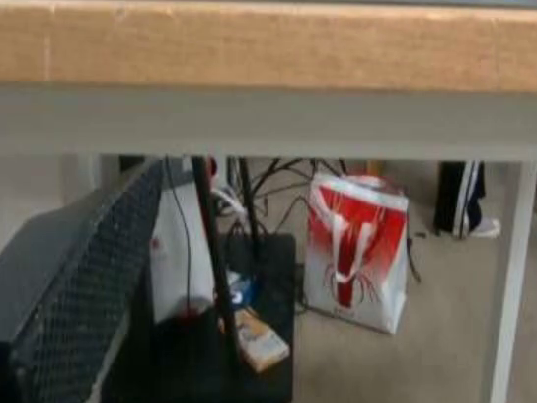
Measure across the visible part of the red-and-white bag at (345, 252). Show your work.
True size ≈ 29.2 cm
Edge pixels: (306, 250), (406, 256)
Size in pixels = √((406 − 306)² + (256 − 250)²) = 100 px
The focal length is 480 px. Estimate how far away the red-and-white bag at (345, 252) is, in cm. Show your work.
Depth = focal length × true size ÷ size in pixels = 480 × 29.2 ÷ 100 = 140.2 cm
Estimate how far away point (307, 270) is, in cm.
144.3
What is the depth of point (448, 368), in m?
1.271
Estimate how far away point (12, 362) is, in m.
0.065
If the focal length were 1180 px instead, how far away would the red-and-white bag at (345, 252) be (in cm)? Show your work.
Depth = focal length × true size ÷ size in pixels = 1180 × 29.2 ÷ 100 = 344.6 cm
